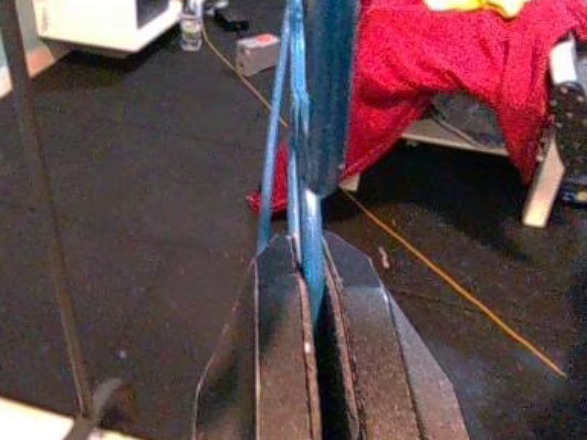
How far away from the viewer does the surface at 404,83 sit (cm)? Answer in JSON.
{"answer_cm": 114}
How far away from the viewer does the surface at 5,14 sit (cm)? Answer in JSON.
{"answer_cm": 56}
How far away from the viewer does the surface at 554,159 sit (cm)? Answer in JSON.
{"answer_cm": 131}
